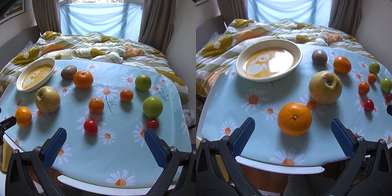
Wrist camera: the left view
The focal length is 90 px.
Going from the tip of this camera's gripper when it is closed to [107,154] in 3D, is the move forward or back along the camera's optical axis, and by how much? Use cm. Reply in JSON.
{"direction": "forward", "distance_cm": 4.0}

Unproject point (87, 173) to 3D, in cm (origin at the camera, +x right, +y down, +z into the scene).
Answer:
(-2.5, 15.0, 14.1)

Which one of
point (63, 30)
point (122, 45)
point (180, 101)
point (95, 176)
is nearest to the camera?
point (95, 176)

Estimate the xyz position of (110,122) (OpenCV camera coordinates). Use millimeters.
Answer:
(30, 59, 211)

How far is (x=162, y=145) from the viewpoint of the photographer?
0.208 feet

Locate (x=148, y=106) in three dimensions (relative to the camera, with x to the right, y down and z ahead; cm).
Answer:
(11.7, 1.8, 19.4)

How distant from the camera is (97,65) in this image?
1.140 feet

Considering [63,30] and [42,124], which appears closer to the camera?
[42,124]

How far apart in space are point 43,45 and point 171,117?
1328 millimetres

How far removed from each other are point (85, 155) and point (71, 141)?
1.74 inches

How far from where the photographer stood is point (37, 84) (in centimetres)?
25.3

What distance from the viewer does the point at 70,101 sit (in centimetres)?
25.2

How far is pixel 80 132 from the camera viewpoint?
200 millimetres

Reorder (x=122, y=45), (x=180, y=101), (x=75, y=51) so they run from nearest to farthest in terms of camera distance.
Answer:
(x=180, y=101), (x=75, y=51), (x=122, y=45)

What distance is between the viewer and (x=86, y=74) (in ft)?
0.827

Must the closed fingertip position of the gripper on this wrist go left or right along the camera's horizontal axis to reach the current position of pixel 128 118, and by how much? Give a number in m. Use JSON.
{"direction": "right", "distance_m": 0.066}

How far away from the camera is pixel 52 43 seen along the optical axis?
771 millimetres

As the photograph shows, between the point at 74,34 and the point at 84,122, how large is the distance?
167.2 cm

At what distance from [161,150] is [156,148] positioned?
0.034ft

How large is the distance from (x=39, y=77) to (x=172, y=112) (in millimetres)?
494

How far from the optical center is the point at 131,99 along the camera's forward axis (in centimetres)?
23.0

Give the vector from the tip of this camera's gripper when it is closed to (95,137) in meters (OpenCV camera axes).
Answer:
(-0.016, 0.043, 0.065)

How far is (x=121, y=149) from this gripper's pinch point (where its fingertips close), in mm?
89

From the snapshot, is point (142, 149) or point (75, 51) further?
point (75, 51)

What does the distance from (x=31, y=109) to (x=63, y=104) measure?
118mm

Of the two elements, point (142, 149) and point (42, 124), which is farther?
point (42, 124)

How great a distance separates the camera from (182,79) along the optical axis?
0.616 meters
